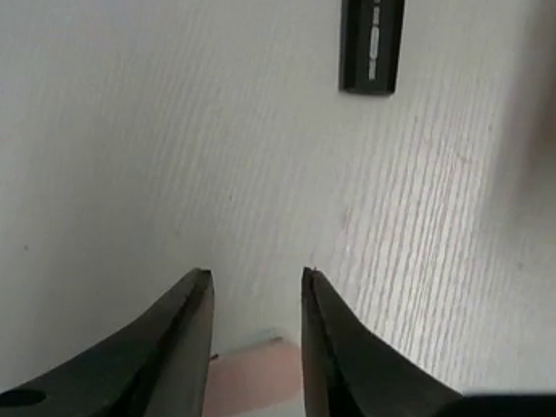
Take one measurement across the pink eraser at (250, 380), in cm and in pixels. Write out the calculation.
Real span ≈ 2.4 cm
Endpoints: (241, 348), (259, 409)
Apparent span = sqrt((259 - 241)^2 + (409 - 348)^2) = 64 px
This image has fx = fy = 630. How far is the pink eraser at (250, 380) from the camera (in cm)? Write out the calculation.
Depth = focal length * real span / apparent span = 630 * 2.4 / 64 = 23.6 cm
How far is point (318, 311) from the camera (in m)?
0.116
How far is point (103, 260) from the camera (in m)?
0.289
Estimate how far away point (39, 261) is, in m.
0.289
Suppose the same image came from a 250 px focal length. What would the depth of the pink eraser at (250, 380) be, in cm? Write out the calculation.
Depth = focal length * real span / apparent span = 250 * 2.4 / 64 = 9.4 cm
